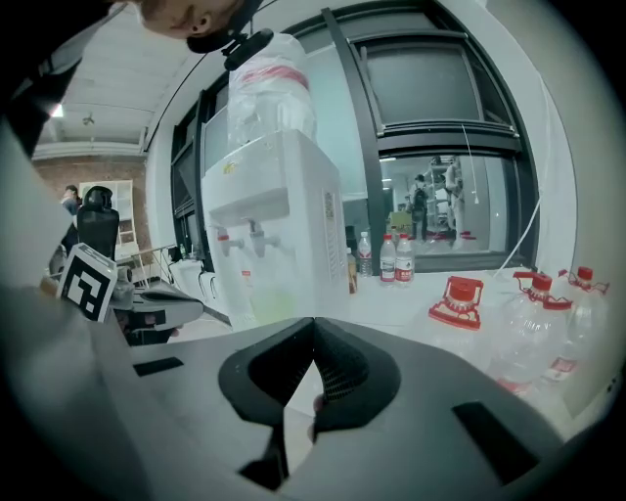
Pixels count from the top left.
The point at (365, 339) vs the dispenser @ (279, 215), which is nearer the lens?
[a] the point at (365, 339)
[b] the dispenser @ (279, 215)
[a] the point at (365, 339)

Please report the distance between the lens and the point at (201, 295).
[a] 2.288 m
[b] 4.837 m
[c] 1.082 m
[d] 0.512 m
[c] 1.082 m

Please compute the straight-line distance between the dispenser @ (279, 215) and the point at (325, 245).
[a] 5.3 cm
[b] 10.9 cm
[b] 10.9 cm

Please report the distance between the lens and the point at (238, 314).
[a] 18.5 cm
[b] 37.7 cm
[b] 37.7 cm

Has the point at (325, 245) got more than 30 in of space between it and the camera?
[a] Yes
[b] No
[b] No

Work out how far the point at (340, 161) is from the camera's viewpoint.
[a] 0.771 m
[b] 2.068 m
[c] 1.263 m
[a] 0.771 m

